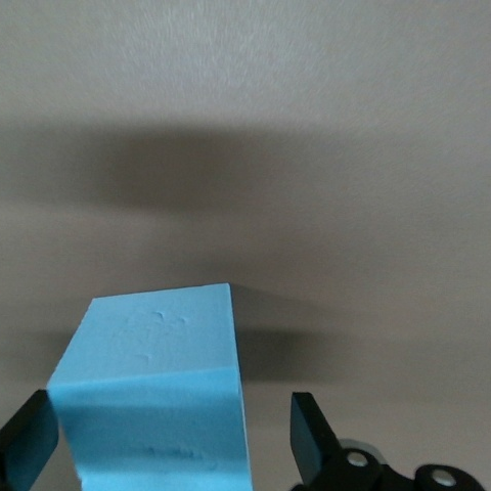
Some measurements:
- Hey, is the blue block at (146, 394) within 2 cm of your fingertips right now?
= nope
